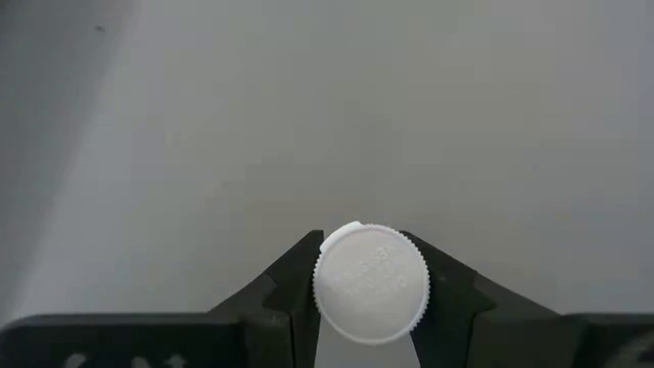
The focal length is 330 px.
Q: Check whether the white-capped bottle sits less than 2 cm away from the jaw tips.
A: No.
